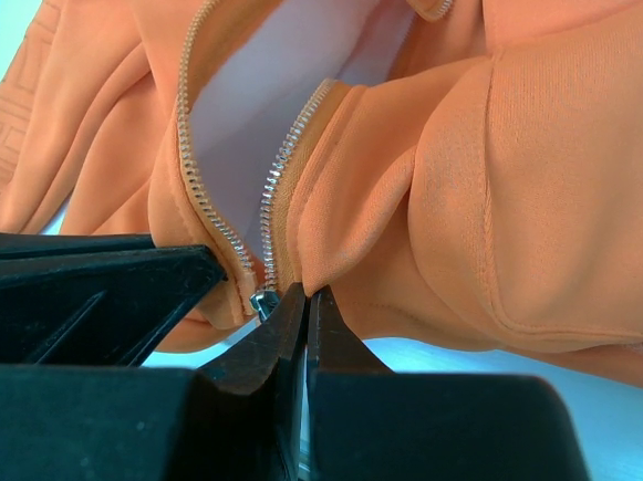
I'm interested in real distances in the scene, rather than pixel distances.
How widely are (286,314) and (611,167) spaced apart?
110 mm

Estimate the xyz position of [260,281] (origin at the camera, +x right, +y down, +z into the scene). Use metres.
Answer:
(-0.021, 0.014, 0.151)

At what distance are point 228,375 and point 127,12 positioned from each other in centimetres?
35.0

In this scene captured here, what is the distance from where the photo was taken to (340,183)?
135 millimetres

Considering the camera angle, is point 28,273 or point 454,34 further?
point 454,34

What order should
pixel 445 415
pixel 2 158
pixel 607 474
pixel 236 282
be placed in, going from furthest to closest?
1. pixel 2 158
2. pixel 607 474
3. pixel 236 282
4. pixel 445 415

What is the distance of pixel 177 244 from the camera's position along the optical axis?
0.487 feet

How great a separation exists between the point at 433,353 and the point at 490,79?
152 mm

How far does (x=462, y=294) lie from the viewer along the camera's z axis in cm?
14.1

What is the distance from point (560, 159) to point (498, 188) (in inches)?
0.84

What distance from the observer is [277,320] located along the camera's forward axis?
0.358ft

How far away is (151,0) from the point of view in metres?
0.261

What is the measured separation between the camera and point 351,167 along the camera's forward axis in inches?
5.44

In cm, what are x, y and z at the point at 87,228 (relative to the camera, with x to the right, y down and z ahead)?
(-17.3, -0.9, 32.3)

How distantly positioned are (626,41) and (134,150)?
31.8 cm

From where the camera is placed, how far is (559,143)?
0.131 metres

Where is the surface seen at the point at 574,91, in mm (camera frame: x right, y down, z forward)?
(78, -46, 132)

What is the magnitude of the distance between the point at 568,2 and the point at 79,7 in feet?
1.168

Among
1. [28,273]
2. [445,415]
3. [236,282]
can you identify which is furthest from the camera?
[236,282]

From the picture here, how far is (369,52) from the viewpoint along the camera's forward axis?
202mm

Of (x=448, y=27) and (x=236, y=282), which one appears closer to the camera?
(x=236, y=282)

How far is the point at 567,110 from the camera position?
0.131 meters

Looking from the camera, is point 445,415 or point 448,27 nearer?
point 445,415
